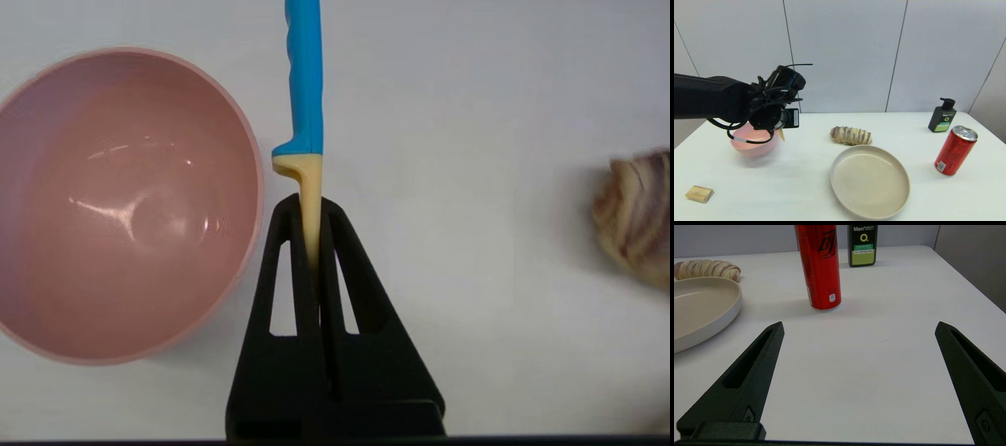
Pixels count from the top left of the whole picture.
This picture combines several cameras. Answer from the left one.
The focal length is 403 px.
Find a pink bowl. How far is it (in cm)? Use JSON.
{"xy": [105, 204], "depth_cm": 24.5}
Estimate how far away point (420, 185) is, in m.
0.249
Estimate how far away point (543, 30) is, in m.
0.261
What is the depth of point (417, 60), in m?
0.264
